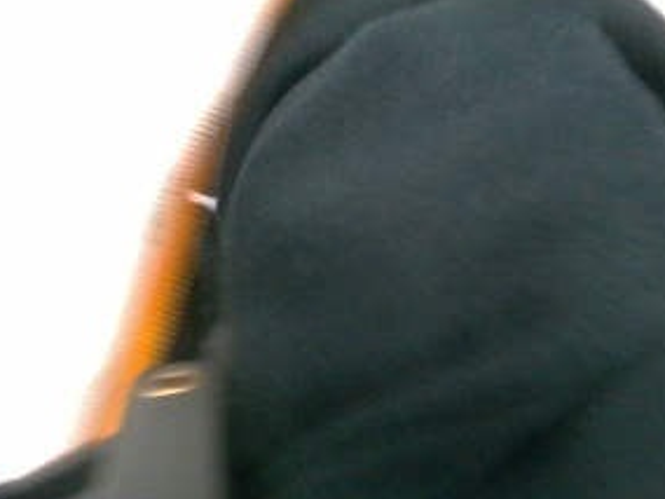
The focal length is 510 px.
Checking: how far is the black cloth at [478, 270] from my camera right now (m)? Roughly 0.073 m
what depth is point [361, 69] at
[m] Roughly 0.084 m
I want to know how far point [361, 69] is from point [584, 420]. [m] Roughly 0.064 m
How far off is point [588, 284] from the black cloth at [478, 270] (m)? Roughly 0.016 m
Please tell me the depth of point [326, 99] as seen from the camera. [m] Roughly 0.086 m
Estimate how far from the lens point [443, 322] is. [m] Roughly 0.073 m
What's the depth of point [588, 284] in this frame (m)? Roughly 0.070 m
Judging from the image, how far is point [373, 221] from point [443, 322] (m)? Roughly 0.018 m
